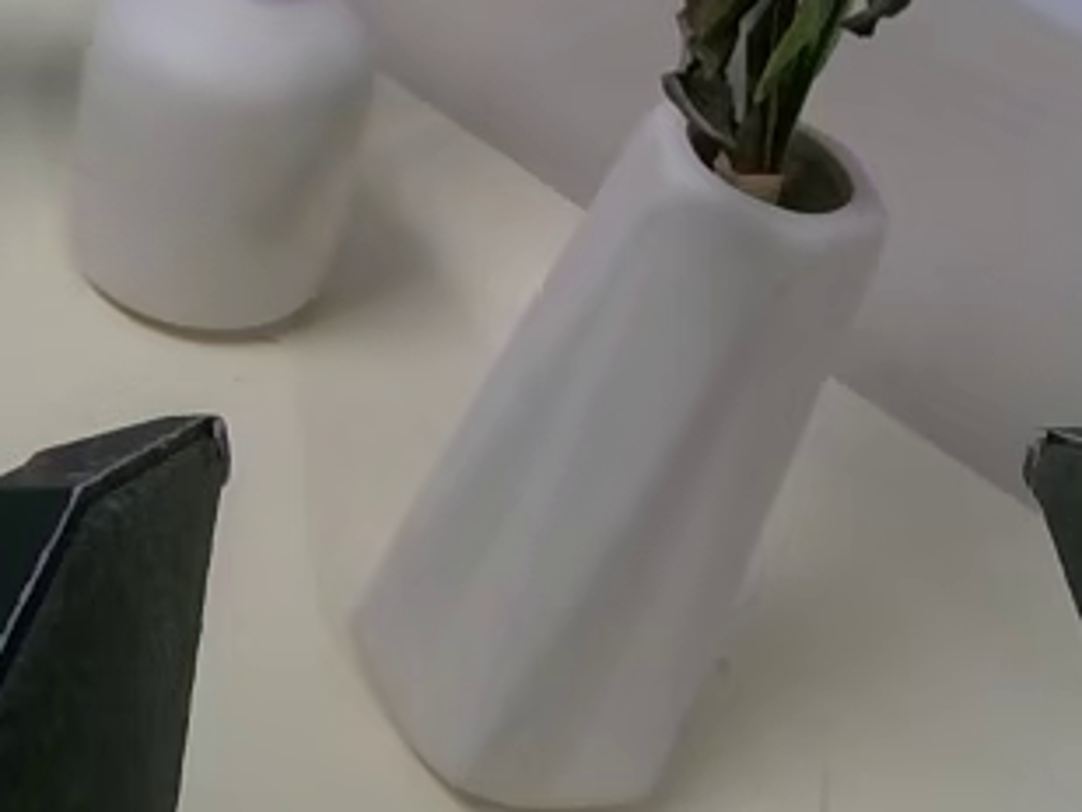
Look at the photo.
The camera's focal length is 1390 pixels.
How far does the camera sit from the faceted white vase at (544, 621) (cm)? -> Estimated at 27.0 centimetres.
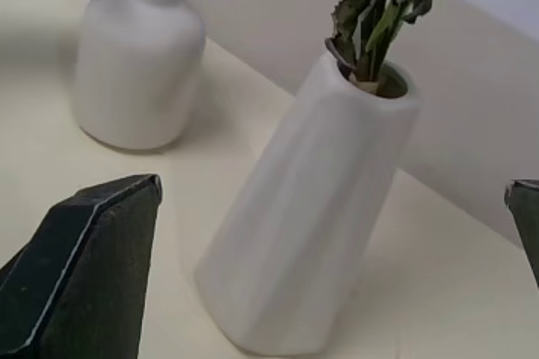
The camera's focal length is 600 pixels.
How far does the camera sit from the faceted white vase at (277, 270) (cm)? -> Estimated at 27.1 centimetres.
